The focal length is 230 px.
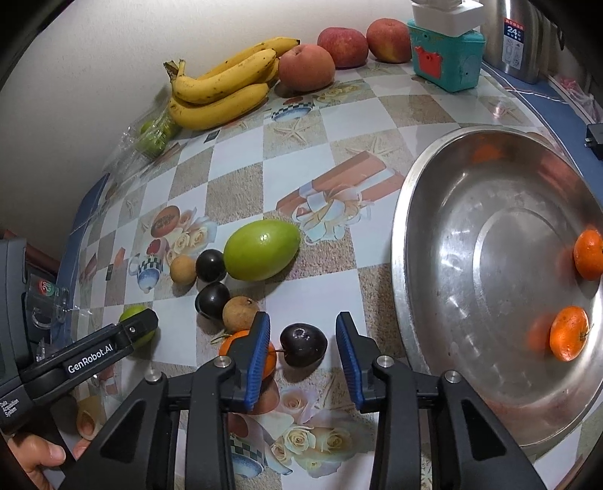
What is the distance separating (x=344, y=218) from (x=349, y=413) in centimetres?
13.3

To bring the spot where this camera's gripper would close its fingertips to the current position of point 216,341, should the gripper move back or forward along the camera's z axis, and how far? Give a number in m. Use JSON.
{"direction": "forward", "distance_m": 0.034}

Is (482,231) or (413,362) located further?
(482,231)

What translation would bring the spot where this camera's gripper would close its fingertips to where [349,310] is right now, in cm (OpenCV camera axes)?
(3.0, -0.4, 1.3)

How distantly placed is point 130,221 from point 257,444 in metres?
0.323

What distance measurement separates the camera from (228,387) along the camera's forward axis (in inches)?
2.64

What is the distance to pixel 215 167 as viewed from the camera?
0.765 ft

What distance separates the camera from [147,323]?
0.161m

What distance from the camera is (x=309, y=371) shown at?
0.136m

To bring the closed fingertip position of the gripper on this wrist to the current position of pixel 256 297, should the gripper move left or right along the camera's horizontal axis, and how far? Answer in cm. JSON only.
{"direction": "left", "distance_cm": 3.3}

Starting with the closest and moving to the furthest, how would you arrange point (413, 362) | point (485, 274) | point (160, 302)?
point (413, 362)
point (485, 274)
point (160, 302)

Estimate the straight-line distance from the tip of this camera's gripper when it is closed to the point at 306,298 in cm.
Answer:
2.7

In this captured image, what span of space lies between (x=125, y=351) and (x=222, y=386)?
98 millimetres

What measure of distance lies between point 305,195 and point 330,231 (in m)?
0.041

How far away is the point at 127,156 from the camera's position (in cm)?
30.0

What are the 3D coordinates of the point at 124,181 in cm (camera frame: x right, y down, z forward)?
(-34.9, -15.3, 34.0)

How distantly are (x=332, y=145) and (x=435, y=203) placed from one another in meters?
0.108

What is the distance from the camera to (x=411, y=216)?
0.119 metres

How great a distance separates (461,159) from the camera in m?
0.129

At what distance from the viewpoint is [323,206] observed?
0.173 metres

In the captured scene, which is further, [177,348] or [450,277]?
[177,348]

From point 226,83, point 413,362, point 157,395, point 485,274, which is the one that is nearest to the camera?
point 157,395

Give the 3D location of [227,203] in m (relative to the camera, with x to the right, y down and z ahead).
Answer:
(-0.070, -0.054, 0.209)

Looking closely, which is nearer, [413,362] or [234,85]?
[413,362]

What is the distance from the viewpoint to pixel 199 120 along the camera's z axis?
0.260 meters

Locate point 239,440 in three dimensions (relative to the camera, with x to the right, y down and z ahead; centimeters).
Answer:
(-4.5, 13.4, 12.8)

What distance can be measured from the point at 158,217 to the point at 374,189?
0.244 meters
